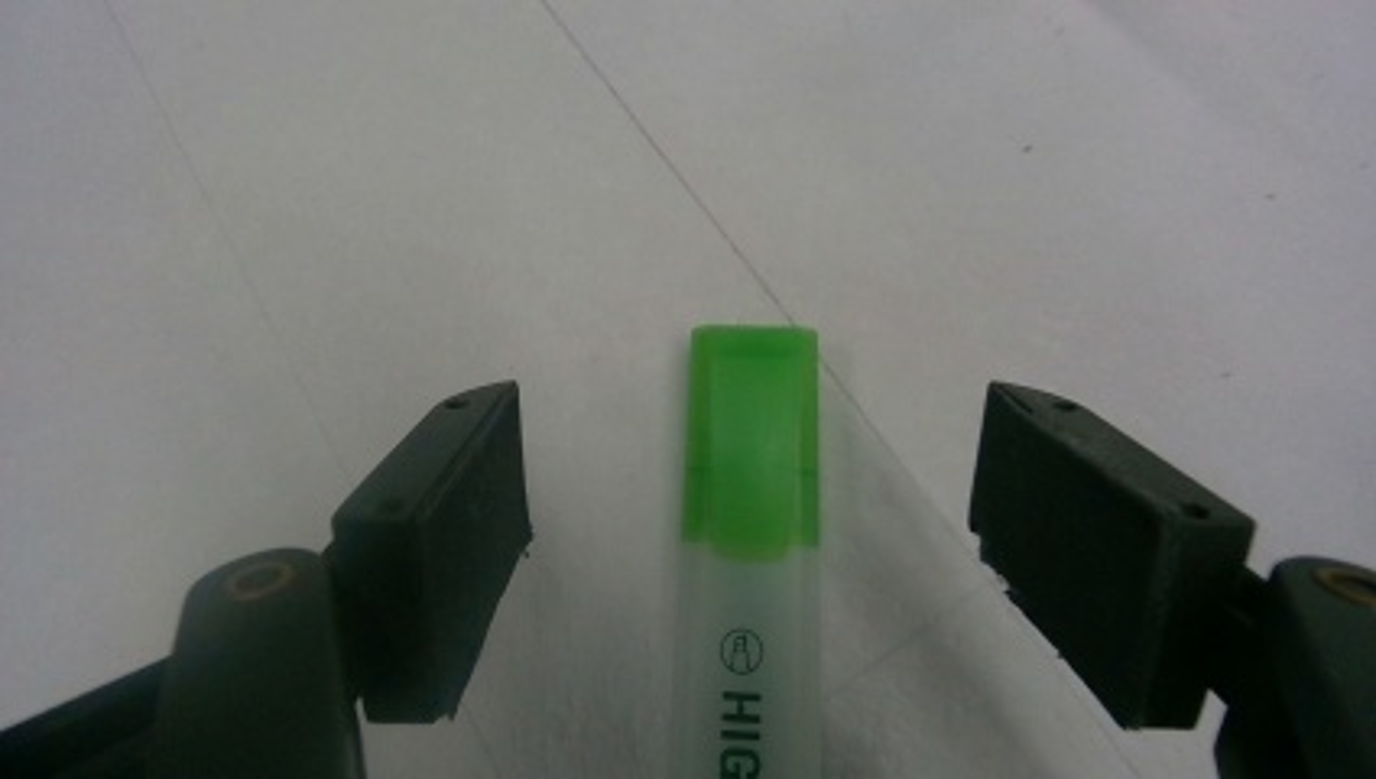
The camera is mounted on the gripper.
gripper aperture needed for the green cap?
Approximately 2.2 cm
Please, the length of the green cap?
Approximately 4.0 cm
